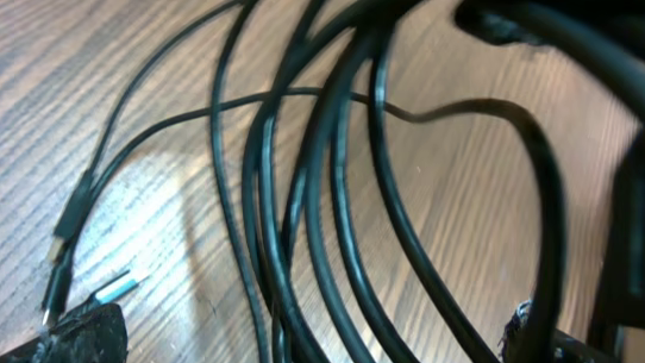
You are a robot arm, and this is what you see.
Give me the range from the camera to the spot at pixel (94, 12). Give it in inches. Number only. 10.3
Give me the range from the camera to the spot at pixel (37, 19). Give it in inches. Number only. 9.6
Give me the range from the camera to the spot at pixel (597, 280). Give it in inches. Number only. 15.1
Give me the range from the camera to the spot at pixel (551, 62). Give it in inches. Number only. 19.1
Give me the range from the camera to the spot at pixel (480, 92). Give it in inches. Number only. 16.0
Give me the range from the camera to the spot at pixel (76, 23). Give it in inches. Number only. 10.0
